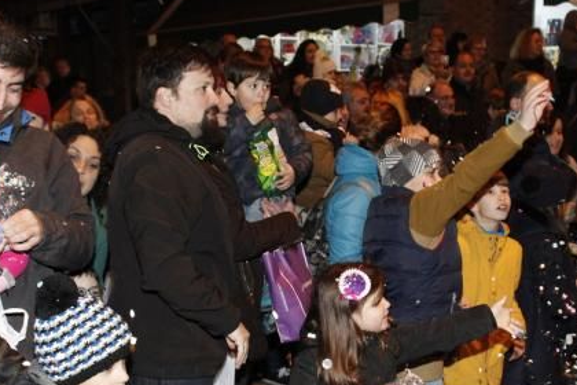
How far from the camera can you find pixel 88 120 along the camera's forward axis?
23.3ft

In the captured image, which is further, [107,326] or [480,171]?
[480,171]

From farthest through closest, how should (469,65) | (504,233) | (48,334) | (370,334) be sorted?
(469,65) > (504,233) > (370,334) > (48,334)

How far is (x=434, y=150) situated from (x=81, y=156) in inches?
87.6

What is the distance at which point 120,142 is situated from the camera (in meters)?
3.79

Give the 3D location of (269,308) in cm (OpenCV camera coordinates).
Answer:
(-11, 71, 498)

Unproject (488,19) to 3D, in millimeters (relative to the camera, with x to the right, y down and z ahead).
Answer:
(3048, -2596, 13047)

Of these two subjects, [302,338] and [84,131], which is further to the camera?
[84,131]

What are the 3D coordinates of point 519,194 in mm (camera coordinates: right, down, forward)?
(1339, 20, 4838)

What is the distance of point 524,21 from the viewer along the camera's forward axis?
13200 millimetres

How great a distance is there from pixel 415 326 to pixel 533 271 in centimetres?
158

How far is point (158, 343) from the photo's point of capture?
11.7 ft

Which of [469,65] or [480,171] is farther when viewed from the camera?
[469,65]

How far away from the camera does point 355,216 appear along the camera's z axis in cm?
439

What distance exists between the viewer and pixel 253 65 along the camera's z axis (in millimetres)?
5231

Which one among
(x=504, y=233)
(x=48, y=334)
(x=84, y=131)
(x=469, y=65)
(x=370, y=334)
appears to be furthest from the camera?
(x=469, y=65)

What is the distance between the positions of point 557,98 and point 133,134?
7.39 metres

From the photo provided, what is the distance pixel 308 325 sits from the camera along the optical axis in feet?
11.4

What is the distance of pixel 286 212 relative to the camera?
442 centimetres

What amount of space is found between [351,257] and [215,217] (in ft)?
3.38

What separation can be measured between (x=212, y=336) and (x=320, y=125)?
332 centimetres

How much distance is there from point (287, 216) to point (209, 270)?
2.53 feet

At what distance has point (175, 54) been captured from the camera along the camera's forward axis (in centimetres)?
373
